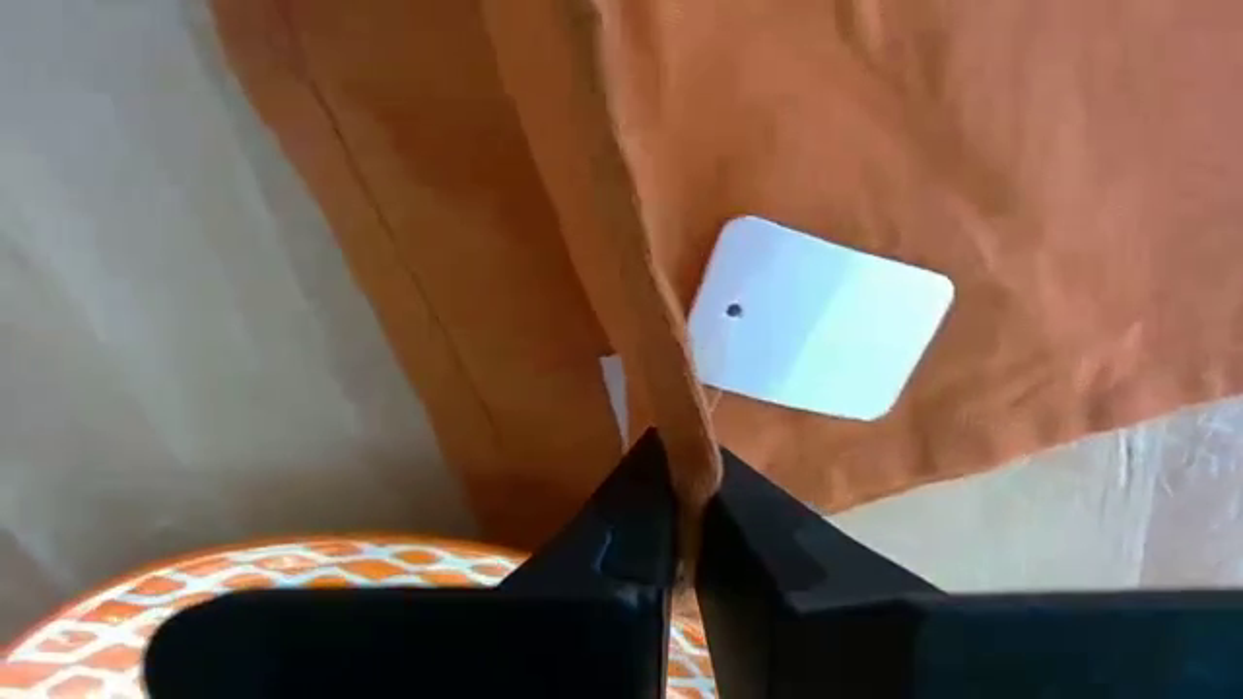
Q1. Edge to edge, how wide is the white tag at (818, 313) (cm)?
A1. 3.6

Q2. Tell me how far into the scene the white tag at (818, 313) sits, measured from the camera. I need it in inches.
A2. 5.1

